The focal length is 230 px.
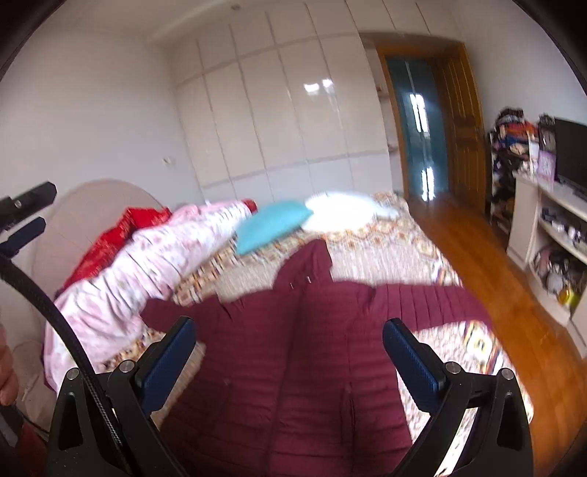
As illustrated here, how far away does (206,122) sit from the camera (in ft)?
6.711

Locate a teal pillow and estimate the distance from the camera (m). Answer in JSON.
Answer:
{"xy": [273, 224], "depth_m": 1.114}

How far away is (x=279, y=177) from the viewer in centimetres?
226.7

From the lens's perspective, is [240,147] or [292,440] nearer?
[292,440]

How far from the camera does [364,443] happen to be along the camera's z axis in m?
0.260

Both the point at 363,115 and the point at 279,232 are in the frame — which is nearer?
the point at 279,232

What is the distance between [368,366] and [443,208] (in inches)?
112.34

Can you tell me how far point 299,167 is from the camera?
220.7 cm

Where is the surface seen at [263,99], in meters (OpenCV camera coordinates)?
(-0.256, -1.579, 1.902)

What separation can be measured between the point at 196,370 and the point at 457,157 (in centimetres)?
335.8

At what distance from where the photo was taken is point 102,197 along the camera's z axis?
3.721ft

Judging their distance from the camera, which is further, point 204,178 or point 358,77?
point 204,178

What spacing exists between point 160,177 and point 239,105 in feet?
3.579

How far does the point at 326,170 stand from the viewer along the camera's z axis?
2194 millimetres

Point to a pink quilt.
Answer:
[147, 264]

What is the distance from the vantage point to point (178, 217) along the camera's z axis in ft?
4.146

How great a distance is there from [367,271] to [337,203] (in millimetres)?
496

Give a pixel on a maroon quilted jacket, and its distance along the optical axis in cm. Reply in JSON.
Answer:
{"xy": [286, 352], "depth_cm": 46.7}

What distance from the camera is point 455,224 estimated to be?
1.995 metres

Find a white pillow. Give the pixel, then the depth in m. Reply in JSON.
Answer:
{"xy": [345, 209], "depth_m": 1.100}

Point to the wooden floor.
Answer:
[488,264]

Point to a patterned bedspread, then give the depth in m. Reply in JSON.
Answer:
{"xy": [385, 250], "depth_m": 0.818}

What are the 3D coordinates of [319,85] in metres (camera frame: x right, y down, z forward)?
(0.312, -1.686, 1.787)
